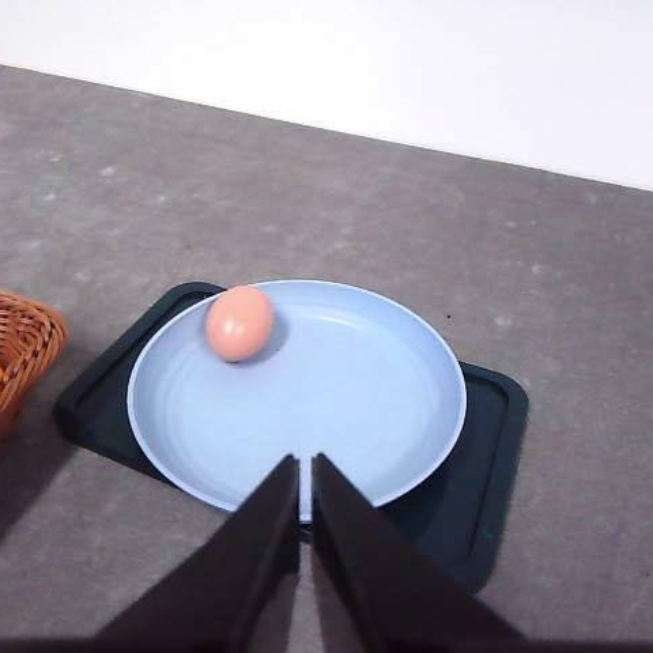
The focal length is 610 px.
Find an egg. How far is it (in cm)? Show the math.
Pixel: (240, 321)
Edges: (213, 350), (267, 296)
Apparent span = sqrt((267 - 213)^2 + (350 - 296)^2) = 76 px
Physical span ≈ 5.1 cm
Depth = focal length * physical span / apparent span = 610 * 5.1 / 76 = 40.9 cm
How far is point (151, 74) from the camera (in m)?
0.79
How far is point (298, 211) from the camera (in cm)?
58.8
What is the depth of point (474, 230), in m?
0.57
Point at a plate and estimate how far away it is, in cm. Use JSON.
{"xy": [374, 408], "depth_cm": 38.3}
